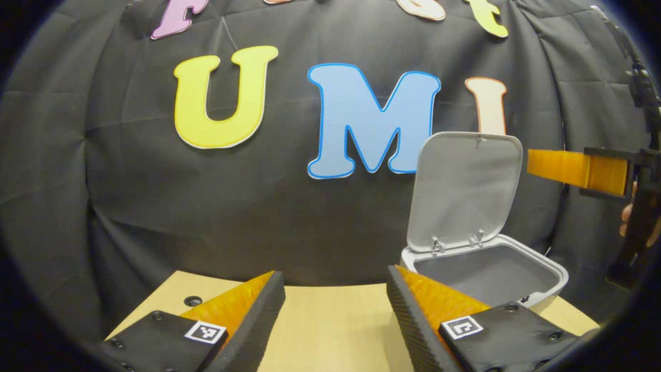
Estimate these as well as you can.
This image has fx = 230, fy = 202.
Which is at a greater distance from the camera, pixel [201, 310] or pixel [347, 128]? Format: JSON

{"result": "pixel [347, 128]"}

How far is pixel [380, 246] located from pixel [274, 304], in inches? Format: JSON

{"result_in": 22.2}

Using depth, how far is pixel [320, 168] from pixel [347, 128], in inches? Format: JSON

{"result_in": 5.2}

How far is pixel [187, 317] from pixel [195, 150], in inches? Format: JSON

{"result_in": 23.3}

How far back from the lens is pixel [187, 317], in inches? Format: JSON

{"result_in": 3.0}

